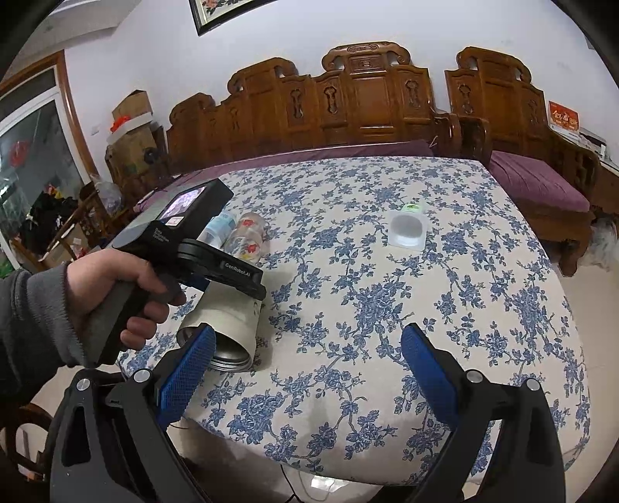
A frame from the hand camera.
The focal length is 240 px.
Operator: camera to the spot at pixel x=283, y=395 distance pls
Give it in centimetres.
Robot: 22.9
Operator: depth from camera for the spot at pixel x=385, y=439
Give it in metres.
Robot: 0.170
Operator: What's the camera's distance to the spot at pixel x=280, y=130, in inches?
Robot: 54.6
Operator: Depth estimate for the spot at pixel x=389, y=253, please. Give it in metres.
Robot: 0.361
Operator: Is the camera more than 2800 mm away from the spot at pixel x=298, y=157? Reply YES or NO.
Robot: NO
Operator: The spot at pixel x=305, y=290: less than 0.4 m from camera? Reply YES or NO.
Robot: YES
